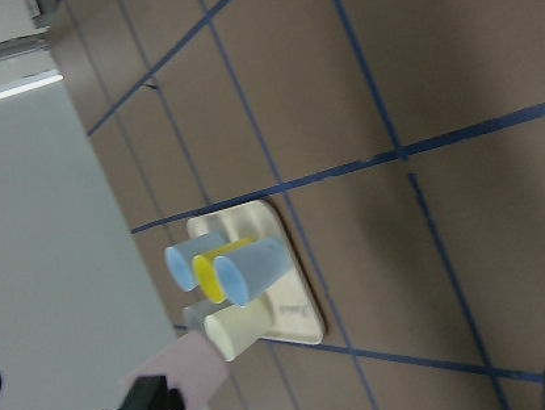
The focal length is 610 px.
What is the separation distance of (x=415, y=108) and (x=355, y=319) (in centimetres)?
28.3

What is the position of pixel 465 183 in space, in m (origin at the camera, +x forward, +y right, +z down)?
(0.502, 0.161, -0.018)

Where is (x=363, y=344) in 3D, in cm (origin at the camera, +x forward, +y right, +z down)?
(70.5, 10.4, 15.9)

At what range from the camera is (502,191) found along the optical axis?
0.48 m

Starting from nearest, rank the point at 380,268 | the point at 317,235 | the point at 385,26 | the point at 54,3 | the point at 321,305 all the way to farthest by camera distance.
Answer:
the point at 385,26
the point at 380,268
the point at 317,235
the point at 321,305
the point at 54,3

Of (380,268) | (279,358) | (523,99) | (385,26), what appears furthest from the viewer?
(279,358)

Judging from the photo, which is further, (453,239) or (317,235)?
(317,235)

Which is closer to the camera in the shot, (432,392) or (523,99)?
(523,99)

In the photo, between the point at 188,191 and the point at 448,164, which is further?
the point at 188,191

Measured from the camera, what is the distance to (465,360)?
0.59 metres

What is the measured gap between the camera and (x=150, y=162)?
0.93 m

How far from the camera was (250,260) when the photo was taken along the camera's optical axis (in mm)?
720

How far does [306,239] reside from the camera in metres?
0.71

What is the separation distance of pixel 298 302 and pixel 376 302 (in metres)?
0.14

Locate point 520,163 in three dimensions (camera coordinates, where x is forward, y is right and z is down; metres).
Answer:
(0.456, 0.189, -0.031)

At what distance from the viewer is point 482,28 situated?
1.421ft

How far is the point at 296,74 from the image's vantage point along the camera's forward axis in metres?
0.60

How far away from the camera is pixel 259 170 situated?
2.368 ft

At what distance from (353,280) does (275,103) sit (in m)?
0.21

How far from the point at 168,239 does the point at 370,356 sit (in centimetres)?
41.2

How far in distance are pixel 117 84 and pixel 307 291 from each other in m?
0.43

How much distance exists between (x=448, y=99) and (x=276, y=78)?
208 millimetres

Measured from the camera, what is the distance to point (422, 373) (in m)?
0.64
